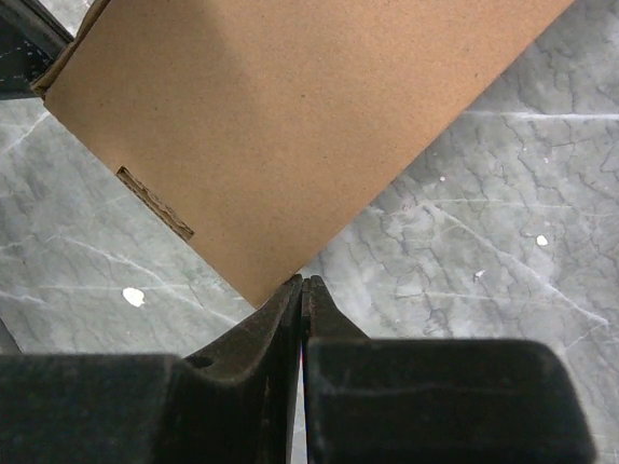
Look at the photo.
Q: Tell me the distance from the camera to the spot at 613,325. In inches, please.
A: 6.8
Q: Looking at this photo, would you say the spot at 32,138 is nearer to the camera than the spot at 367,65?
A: No
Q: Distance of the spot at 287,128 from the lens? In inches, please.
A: 4.7
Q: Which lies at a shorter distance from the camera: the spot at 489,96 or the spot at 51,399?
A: spot at 51,399
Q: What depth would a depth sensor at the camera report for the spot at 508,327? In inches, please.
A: 7.1
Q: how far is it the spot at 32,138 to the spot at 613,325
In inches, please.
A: 10.3
